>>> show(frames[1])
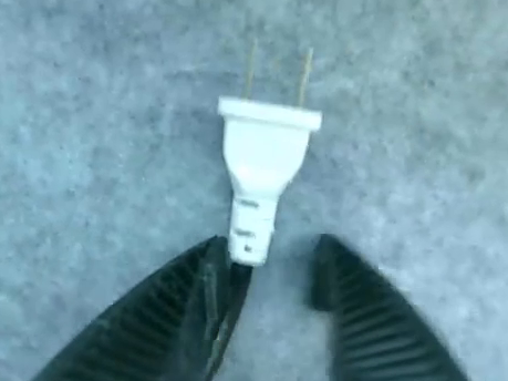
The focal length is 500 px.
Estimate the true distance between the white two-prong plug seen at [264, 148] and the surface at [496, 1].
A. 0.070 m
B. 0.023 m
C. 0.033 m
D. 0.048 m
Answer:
A
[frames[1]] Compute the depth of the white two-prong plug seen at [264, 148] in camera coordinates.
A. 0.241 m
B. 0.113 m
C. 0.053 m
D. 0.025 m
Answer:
B
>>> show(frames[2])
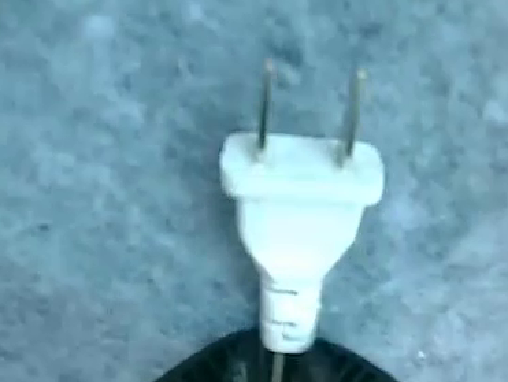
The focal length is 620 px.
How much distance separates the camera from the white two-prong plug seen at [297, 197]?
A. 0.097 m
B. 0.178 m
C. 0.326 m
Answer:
A
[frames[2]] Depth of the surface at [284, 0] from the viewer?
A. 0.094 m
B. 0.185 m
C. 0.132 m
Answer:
A
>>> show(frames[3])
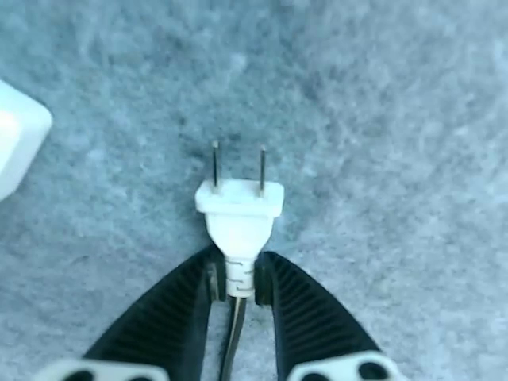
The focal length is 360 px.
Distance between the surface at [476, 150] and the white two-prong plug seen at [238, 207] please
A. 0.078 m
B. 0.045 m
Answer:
A
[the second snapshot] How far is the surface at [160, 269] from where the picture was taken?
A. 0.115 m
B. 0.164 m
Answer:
A
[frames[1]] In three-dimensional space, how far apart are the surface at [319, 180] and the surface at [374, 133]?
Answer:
0.018 m
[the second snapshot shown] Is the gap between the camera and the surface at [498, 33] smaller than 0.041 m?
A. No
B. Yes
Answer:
A
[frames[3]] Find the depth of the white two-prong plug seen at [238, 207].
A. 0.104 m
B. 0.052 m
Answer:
A
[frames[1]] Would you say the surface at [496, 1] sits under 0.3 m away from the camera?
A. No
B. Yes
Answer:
B
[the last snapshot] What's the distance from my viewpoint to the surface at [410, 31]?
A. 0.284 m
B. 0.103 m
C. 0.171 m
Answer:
B
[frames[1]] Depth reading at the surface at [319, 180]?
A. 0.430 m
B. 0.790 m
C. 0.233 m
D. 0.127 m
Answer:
D
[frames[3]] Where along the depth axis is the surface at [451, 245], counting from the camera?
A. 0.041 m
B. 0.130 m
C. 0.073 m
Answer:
B
